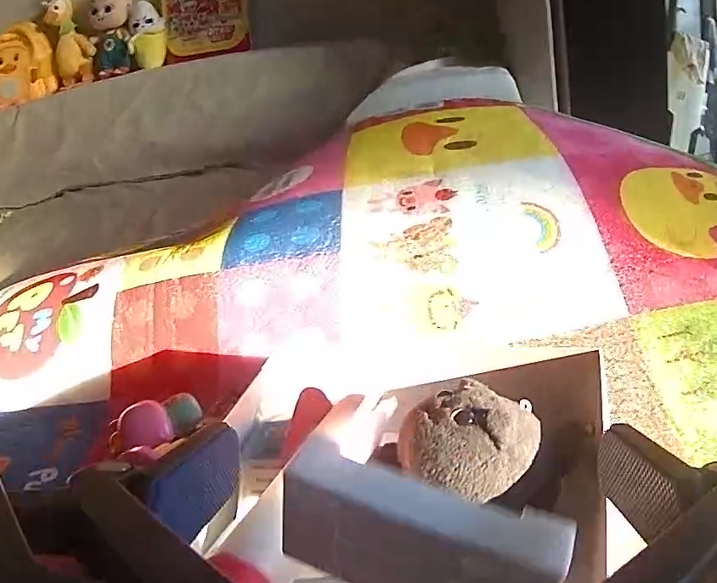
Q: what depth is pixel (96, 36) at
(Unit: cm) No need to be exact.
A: 163 cm
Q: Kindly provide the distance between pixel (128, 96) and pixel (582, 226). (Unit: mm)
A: 1381 mm
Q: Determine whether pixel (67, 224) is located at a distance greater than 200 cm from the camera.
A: nope
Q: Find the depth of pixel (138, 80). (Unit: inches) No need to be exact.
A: 59 in
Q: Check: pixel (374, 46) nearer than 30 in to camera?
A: nope
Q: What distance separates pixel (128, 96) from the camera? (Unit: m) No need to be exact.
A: 1.52 m
